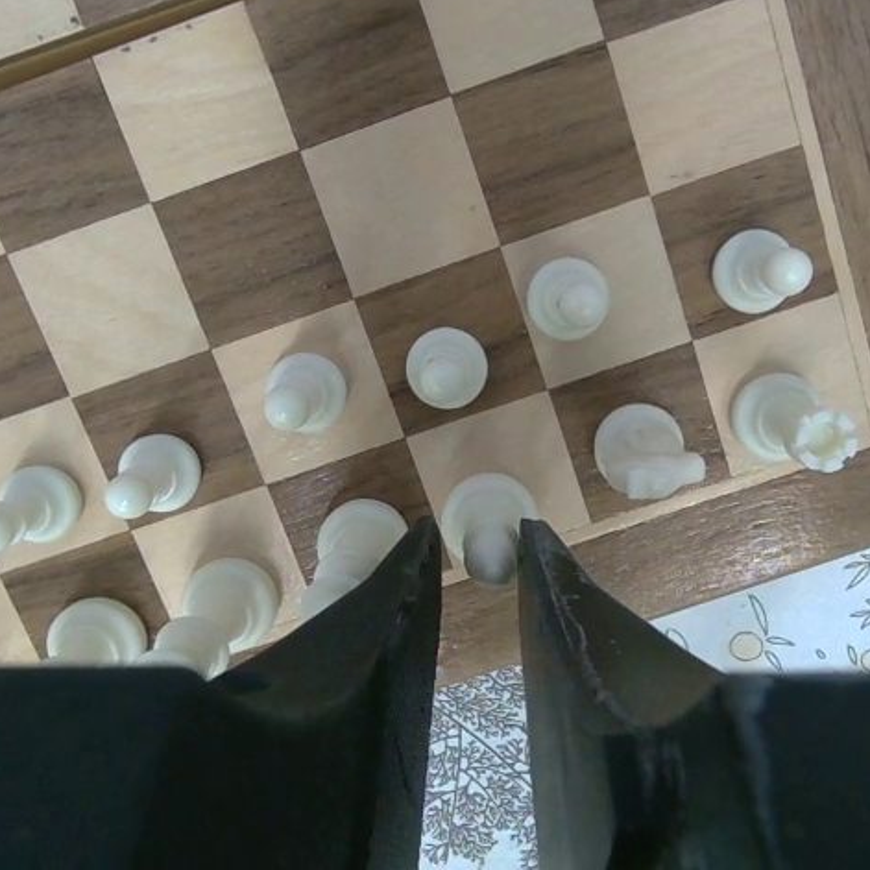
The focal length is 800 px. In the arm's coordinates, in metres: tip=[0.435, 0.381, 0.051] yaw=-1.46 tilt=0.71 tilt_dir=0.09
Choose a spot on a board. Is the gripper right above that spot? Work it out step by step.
Board: at (396, 187)
Where the gripper would land: (481, 521)
Gap right in the picture ≈ -0.016 m
Gap up in the picture ≈ 0.064 m
Picture right, in the arm's axes = (cos(yaw), sin(yaw)) = (cos(-1.46), sin(-1.46)) = (0.111, -0.994)
Picture up, in the arm's axes = (-sin(yaw), cos(yaw)) = (0.994, 0.111)
Move = gap right × picture right + gap up × picture up = -0.016 × (0.111, -0.994) + 0.064 × (0.994, 0.111) = (0.062, 0.023) m
Target = tip + move = (0.435, 0.381) + (0.062, 0.023) = (0.497, 0.404) m
Length of the move = √(0.062² + 0.023²) = 0.066 m
Lined up (within 0.02 m)? 0.066 ≥ 0.02, so no
